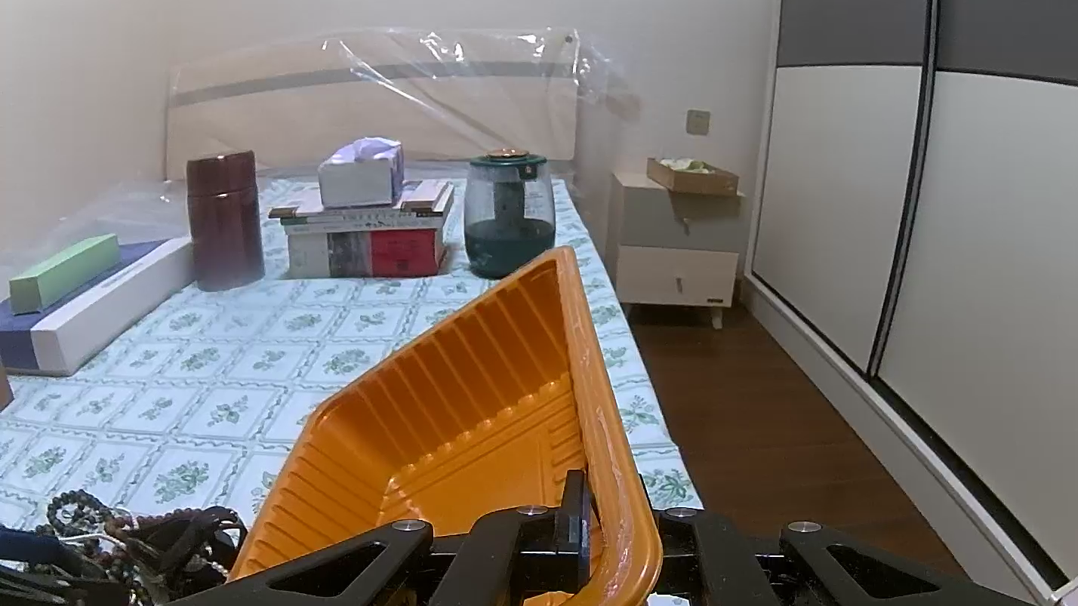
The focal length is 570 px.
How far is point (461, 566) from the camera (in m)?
0.077
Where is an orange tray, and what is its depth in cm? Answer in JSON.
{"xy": [475, 419], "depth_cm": 32.9}
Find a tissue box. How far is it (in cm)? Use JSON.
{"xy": [362, 174], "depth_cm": 66.4}
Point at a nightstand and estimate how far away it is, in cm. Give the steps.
Pixel: (672, 249)
Edges: (606, 239), (739, 259)
Apparent size = sqrt((739 - 606)^2 + (259 - 239)^2) = 134 px
Real size: about 44.9 cm
Depth = focal length * real size / apparent size = 570 * 44.9 / 134 = 191.0 cm
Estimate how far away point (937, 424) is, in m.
1.137
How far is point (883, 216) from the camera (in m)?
1.317
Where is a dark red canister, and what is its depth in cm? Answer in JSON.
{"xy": [224, 201], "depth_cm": 64.7}
